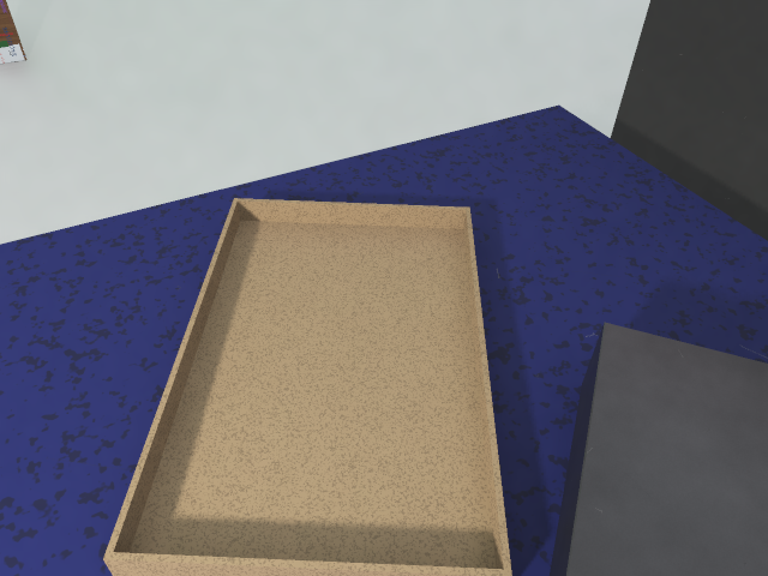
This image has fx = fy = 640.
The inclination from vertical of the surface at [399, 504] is 90 degrees.
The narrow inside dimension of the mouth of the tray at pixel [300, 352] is 0.19 meters.
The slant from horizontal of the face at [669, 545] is 0 degrees.
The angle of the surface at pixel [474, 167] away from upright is 90 degrees.
